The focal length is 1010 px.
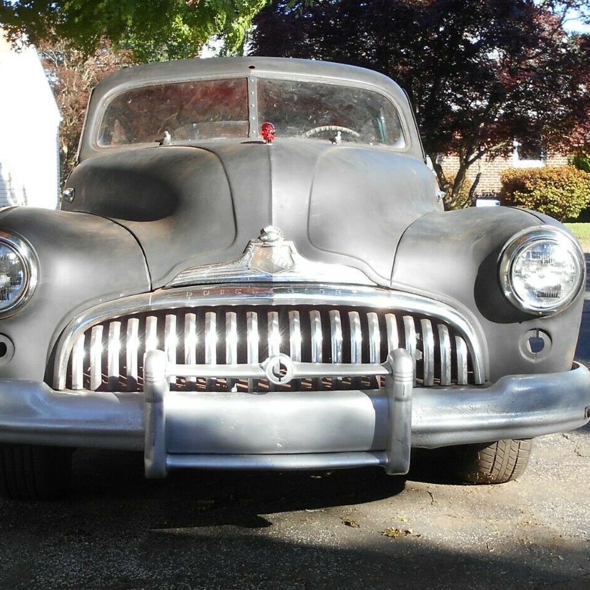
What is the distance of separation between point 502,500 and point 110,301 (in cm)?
174

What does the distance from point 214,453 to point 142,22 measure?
588 cm

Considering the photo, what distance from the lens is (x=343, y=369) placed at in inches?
126

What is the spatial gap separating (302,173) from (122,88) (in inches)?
66.3

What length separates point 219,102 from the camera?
15.7 ft

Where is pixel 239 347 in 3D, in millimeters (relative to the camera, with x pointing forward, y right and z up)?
(3274, -180, -169)

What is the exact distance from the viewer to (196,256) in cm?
348

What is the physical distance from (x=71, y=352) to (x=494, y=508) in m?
1.72

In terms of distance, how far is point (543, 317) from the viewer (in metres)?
3.50

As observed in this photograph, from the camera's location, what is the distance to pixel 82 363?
10.8 ft

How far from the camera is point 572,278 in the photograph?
3.54 m

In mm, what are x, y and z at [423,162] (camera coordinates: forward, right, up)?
(4909, 623, 644)

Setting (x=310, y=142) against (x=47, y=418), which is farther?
(x=310, y=142)

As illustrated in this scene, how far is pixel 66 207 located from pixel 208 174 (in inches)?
48.0

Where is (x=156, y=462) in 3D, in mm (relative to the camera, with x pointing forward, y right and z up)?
(3057, -421, -509)

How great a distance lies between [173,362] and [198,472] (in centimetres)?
73

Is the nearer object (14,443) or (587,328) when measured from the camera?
(14,443)

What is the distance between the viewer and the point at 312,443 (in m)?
3.08

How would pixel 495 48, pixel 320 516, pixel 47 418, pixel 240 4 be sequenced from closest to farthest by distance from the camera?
pixel 47 418 → pixel 320 516 → pixel 240 4 → pixel 495 48

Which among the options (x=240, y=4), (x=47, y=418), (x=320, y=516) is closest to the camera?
(x=47, y=418)

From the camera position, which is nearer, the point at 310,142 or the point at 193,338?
the point at 193,338

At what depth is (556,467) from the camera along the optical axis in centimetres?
448

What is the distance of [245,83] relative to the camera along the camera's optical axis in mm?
4820
